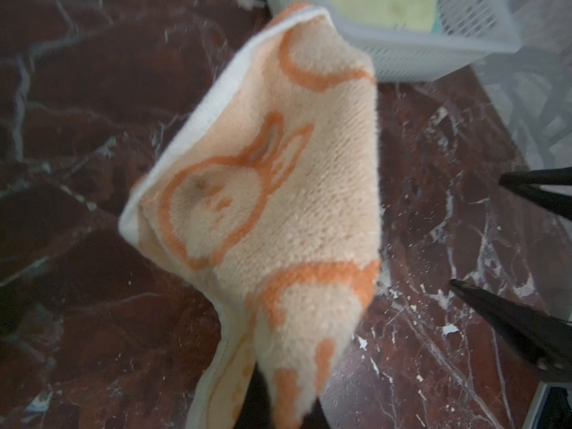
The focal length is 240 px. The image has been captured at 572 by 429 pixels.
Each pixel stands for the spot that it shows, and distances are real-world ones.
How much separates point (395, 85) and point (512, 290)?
0.339 meters

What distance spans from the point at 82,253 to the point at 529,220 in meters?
0.638

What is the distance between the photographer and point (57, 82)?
7.73 inches

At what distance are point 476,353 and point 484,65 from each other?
1.706ft

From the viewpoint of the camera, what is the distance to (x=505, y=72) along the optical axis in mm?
491

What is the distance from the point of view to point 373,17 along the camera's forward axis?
0.320 m

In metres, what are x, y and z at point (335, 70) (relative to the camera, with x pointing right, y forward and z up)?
(0.018, 0.087, 0.049)

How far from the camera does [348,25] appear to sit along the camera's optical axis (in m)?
0.190

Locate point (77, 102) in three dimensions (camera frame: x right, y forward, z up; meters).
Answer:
(-0.172, 0.198, 0.086)

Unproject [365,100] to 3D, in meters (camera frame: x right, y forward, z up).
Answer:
(0.026, 0.079, 0.035)

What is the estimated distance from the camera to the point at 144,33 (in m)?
0.235

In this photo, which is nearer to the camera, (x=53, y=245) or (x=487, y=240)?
(x=53, y=245)

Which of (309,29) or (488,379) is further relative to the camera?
(488,379)

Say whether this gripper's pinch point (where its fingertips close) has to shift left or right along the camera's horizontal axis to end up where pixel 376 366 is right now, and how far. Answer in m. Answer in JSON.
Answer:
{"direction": "right", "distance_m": 0.093}

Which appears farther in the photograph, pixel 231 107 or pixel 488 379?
pixel 488 379

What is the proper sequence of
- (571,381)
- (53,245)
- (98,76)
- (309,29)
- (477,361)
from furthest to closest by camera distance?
(477,361) > (98,76) > (53,245) > (571,381) > (309,29)

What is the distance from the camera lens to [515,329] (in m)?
0.164

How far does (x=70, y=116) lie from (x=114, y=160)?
46mm

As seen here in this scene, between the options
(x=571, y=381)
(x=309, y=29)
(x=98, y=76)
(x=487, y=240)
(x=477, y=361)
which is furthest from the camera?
(x=487, y=240)

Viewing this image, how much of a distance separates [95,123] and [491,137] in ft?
1.970

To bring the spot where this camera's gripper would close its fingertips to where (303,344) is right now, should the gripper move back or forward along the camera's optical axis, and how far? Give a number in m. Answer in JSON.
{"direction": "back", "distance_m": 0.034}

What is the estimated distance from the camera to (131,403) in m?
0.168

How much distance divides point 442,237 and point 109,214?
382 mm

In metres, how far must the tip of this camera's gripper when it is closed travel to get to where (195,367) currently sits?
0.131

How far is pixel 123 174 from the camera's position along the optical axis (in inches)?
7.86

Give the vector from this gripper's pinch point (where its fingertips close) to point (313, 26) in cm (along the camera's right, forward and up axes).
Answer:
(1.2, 0.4, 12.3)

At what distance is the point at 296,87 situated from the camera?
0.095 meters
